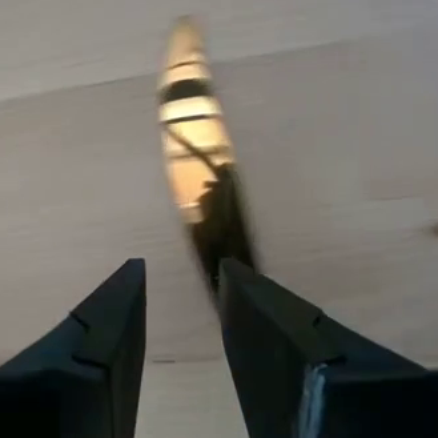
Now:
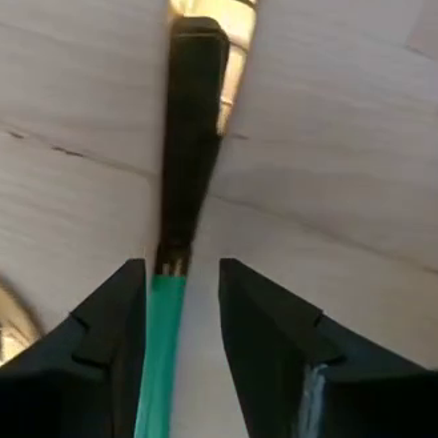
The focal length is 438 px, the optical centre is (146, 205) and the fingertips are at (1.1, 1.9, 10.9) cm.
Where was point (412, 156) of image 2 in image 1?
[422, 271]
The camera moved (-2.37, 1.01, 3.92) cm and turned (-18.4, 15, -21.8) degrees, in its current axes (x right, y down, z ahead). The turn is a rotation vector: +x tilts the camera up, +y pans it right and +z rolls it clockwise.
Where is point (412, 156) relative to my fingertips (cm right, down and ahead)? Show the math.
In image 1: (422, 271)
Lens distortion: small
Without the rotation = (422, 271) rotated by (18.4, -15, 21.8) degrees = (266, 198)
Parallax in x = 266 − 412 = -146 px
Pixels from centre = 266 − 146 = 120 px
Depth = (focal length × move right − pixels from centre × move ahead) / parallax = (438 × (-2.37) − 120 × 3.92) / (-146) = (-1038.06 − 470.4) / (-146) = -1508.46 / (-146) = 10.3 cm
Right of the camera = (x − centre x) × depth / focal length = (412 − 146) × 10.3 / 438 = 6.3 cm
Down from the camera = (y − centre y) × depth / focal length = (156 − 205) × 10.3 / 438 = -1.2 cm
Offset = (right, down, depth) − fingertips = (6.3, -1.2, 10.3) − (1.1, 1.9, 10.9) = (5.2, -3.1, -0.6) cm
Between the fingers? no
